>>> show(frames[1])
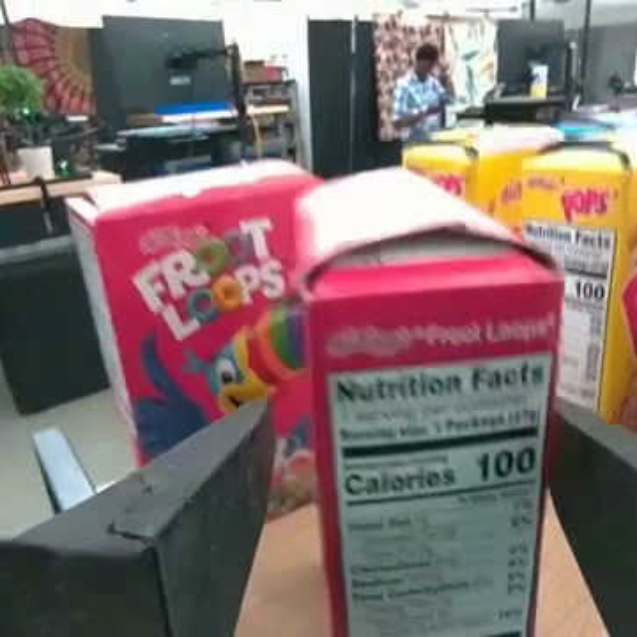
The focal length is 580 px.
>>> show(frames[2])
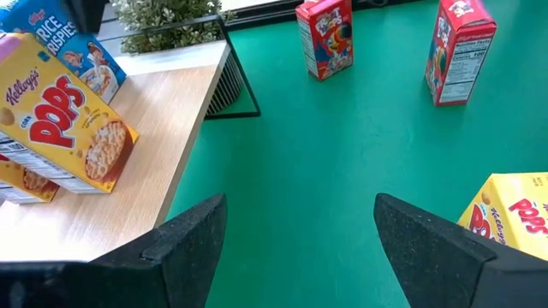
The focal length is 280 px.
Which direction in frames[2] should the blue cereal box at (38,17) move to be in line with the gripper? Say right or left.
Right.
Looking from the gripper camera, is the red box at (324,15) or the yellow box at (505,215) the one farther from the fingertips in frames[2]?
The red box.
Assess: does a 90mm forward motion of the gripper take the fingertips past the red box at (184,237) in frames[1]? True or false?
True.
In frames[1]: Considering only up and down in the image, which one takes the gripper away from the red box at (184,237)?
Down.
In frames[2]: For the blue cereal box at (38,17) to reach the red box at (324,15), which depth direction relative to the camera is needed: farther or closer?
Farther.
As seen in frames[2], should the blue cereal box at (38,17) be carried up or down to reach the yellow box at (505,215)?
Down.
